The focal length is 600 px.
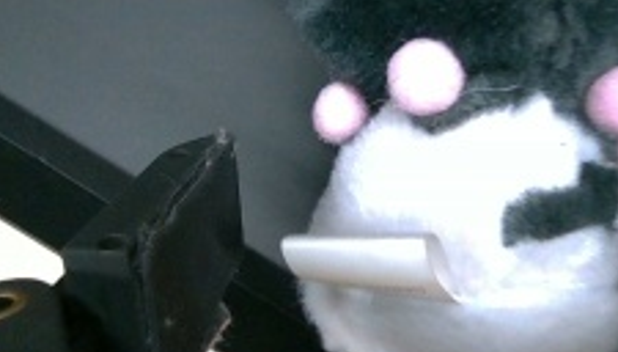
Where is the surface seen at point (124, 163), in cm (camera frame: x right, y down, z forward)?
(-4.0, -0.3, 14.1)

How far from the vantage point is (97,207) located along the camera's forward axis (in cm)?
13.8

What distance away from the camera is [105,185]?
141 millimetres

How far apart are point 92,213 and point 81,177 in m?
0.011

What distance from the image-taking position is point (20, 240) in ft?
0.479

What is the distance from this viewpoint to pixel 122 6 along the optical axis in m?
0.138

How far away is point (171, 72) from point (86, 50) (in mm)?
20

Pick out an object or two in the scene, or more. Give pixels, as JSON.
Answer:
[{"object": "plush toy", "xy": [487, 163]}]

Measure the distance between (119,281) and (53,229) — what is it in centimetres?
6.4

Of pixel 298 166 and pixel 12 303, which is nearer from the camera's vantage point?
pixel 12 303

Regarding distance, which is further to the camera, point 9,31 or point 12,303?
point 9,31

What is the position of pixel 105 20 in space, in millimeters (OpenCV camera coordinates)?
(-44, -35, 139)

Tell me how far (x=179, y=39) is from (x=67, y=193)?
41mm

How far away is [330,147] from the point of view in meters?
0.134

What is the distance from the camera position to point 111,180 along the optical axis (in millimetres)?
141

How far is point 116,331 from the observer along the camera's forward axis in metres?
0.070

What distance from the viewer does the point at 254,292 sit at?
0.450ft
